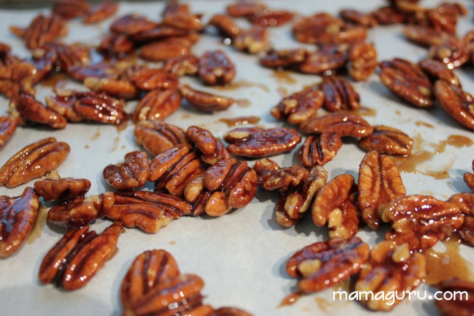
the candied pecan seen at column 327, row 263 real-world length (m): 0.029
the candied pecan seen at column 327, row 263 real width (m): 0.015
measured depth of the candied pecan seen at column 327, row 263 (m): 0.206
